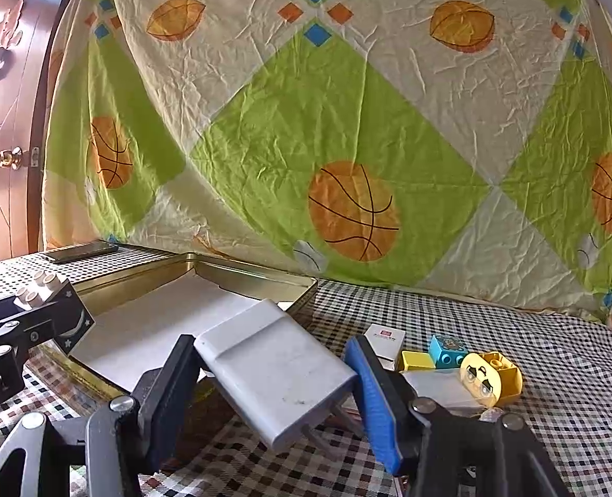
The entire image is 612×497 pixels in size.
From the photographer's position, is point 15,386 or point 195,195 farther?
point 195,195

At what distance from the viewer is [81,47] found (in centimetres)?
53.3

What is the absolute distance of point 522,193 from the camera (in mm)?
459

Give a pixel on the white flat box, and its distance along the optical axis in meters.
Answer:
[275, 379], 0.094 meters

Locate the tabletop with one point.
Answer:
(580, 394)

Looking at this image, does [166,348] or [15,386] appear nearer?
[15,386]

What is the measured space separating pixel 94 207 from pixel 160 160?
21.1 centimetres

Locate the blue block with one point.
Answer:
(447,353)

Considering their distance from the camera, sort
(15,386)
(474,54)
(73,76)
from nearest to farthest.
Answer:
(15,386)
(474,54)
(73,76)

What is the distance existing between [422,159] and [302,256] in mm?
266

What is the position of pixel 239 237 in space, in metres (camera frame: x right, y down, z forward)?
(-0.123, -0.021, 0.588)

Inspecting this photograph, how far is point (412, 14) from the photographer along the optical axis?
0.440 metres

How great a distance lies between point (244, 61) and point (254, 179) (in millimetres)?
223

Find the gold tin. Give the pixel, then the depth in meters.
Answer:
[257, 272], 0.423 meters

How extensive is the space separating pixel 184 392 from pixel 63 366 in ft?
0.419

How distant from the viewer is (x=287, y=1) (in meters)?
0.467

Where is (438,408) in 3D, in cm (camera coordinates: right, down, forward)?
(3.7, 4.3, 7.4)

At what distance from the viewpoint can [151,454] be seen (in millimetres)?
59

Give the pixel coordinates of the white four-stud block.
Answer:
(40, 288)

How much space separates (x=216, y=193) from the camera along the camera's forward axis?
1.875 ft

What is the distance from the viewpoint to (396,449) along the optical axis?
6.5cm

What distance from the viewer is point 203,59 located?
1.666 feet

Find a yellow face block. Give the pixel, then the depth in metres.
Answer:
(491, 376), 0.223 metres
